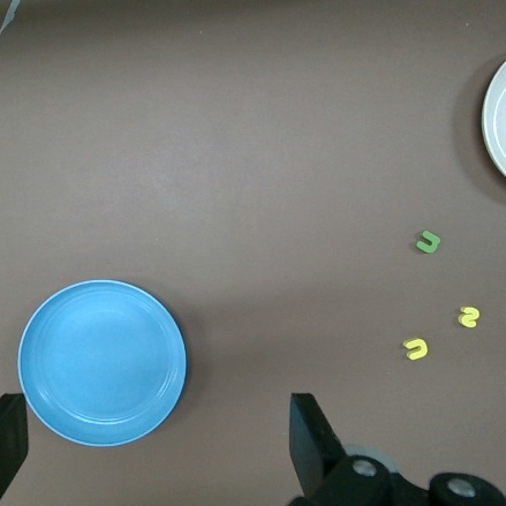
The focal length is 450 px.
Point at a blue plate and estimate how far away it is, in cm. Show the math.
Location: (100, 355)
Opposite edges: (19, 363), (184, 363)
Size in pixels = 184 - 19 = 165 px
True size: about 19.6 cm
Distance = focal length * true size / size in pixels = 450 * 19.6 / 165 = 53.5 cm
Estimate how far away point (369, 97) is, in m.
0.55
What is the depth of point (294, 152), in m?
0.55
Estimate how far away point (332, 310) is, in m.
0.55
